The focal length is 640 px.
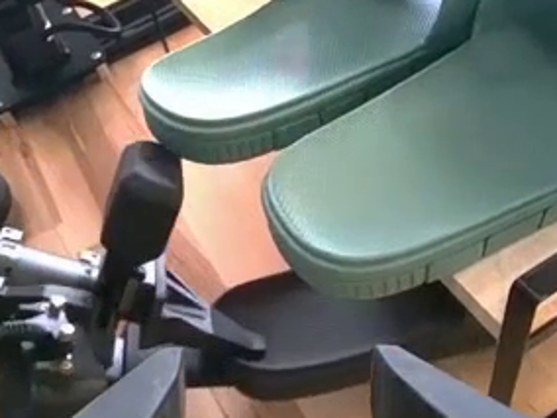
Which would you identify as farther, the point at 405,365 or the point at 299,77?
the point at 299,77

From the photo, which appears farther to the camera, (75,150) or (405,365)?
(75,150)

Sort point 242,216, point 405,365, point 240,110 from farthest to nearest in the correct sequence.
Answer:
1. point 242,216
2. point 240,110
3. point 405,365

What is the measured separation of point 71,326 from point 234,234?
0.751 feet

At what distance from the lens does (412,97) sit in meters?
0.293

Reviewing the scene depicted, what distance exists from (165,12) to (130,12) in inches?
1.74

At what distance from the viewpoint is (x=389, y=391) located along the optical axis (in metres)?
0.096

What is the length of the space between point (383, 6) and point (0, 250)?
22.3cm

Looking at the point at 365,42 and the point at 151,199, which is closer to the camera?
the point at 151,199

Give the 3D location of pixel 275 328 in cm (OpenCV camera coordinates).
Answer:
(-0.2, 6.9, 36.2)

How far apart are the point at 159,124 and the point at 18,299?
10.1 centimetres

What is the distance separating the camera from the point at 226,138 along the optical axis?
292mm

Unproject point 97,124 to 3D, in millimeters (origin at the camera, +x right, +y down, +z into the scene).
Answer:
(-172, -79, 597)

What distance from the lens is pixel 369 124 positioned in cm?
28.4

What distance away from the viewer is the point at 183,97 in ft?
1.008

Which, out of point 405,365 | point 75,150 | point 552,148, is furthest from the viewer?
point 75,150

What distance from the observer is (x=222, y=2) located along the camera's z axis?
1.363 ft

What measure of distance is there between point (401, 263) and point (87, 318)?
0.139 meters

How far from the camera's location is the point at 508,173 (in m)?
0.258

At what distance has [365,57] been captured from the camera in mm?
316

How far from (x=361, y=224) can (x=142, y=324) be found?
115mm

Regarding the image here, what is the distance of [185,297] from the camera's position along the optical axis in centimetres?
33.3

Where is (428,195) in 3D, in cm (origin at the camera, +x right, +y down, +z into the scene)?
(5.8, -0.5, 25.5)
